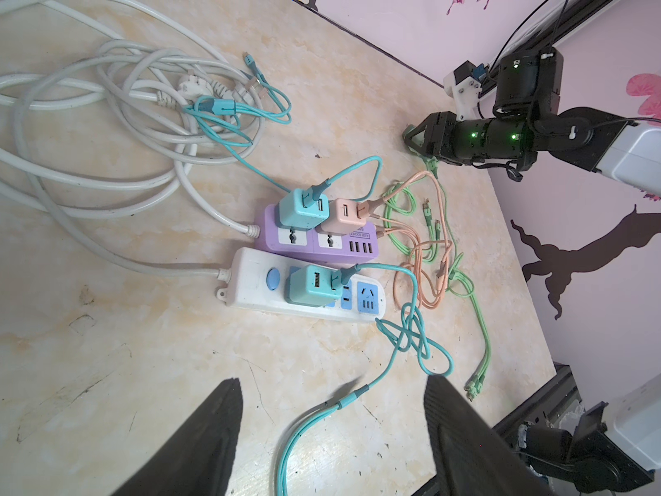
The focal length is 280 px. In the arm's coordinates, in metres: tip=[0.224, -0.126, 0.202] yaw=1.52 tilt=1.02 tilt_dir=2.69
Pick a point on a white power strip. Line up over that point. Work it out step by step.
White power strip: at (257, 288)
Spot straight below the gripper: (209, 383)
Gap right in the image ≈ 0.024 m
Gap up in the image ≈ 0.075 m
Image right, in the arm's axes = (cos(yaw), sin(yaw)) = (cos(1.52), sin(1.52)) = (0.051, 0.999)
Image up, in the arm's axes = (-sin(yaw), cos(yaw)) = (-0.999, 0.051)
Move = gap right × image right + gap up × image up = 0.024 × (0.051, 0.999) + 0.075 × (-0.999, 0.051) = (-0.074, 0.028) m
Goal = tip + move = (0.224, -0.126) + (-0.074, 0.028) = (0.150, -0.098) m
Length of the move = √((-0.074)² + 0.028²) = 0.079 m
Already lined up (within 0.02 m)? 0.079 ≥ 0.02, so no
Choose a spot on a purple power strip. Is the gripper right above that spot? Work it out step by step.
Purple power strip: at (315, 246)
Spot straight below the gripper: (209, 383)
Gap right in the image ≈ 0.086 m
Gap up in the image ≈ 0.129 m
Image right, in the arm's axes = (cos(yaw), sin(yaw)) = (cos(1.52), sin(1.52)) = (0.051, 0.999)
Image up, in the arm's axes = (-sin(yaw), cos(yaw)) = (-0.999, 0.051)
Move = gap right × image right + gap up × image up = 0.086 × (0.051, 0.999) + 0.129 × (-0.999, 0.051) = (-0.124, 0.092) m
Goal = tip + move = (0.224, -0.126) + (-0.124, 0.092) = (0.100, -0.034) m
Length of the move = √((-0.124)² + 0.092²) = 0.154 m
Lined up (within 0.02 m)? 0.154 ≥ 0.02, so no
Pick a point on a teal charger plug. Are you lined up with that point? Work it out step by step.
Teal charger plug: at (303, 207)
Spot straight below the gripper: (209, 383)
Gap right in the image ≈ 0.046 m
Gap up in the image ≈ 0.141 m
Image right, in the arm's axes = (cos(yaw), sin(yaw)) = (cos(1.52), sin(1.52)) = (0.051, 0.999)
Image up, in the arm's axes = (-sin(yaw), cos(yaw)) = (-0.999, 0.051)
Move = gap right × image right + gap up × image up = 0.046 × (0.051, 0.999) + 0.141 × (-0.999, 0.051) = (-0.139, 0.053) m
Goal = tip + move = (0.224, -0.126) + (-0.139, 0.053) = (0.085, -0.073) m
Length of the move = √((-0.139)² + 0.053²) = 0.149 m
Lined up (within 0.02 m)? 0.149 ≥ 0.02, so no
